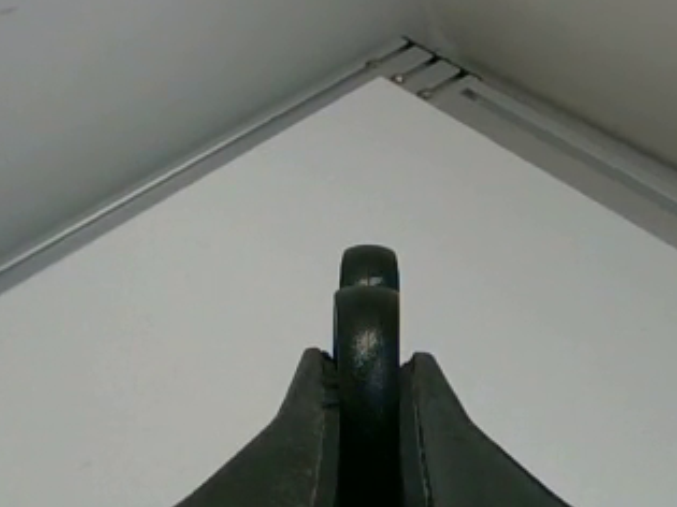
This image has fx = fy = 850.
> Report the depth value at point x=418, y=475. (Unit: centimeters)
9.1 centimeters.
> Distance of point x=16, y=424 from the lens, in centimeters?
41.5 centimeters.
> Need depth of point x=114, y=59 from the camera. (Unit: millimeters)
525 millimeters.
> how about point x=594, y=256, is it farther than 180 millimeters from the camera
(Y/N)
Y.
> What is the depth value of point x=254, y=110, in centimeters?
59.9 centimeters.
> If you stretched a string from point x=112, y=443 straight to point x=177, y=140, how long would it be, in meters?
0.244 meters.
